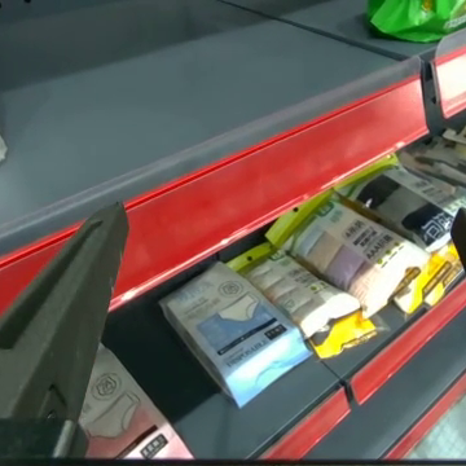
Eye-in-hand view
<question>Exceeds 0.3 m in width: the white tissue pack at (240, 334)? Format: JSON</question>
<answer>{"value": false}</answer>
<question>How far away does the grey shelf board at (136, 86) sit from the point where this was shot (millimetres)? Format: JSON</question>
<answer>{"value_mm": 274}</answer>
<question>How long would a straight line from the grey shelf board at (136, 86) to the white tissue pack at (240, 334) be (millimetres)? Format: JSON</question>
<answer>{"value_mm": 375}</answer>
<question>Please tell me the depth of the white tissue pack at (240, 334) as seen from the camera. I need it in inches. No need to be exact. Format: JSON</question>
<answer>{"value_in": 22}</answer>
